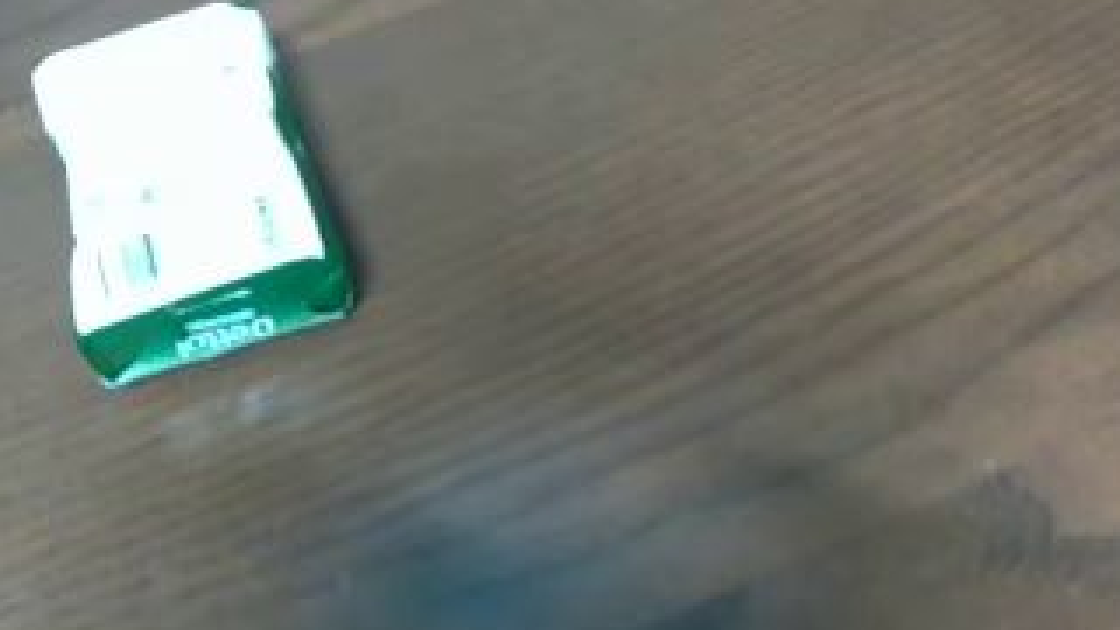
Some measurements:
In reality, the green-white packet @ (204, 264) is 0.052 m wide.
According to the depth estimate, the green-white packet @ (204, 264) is 0.234 m from the camera.
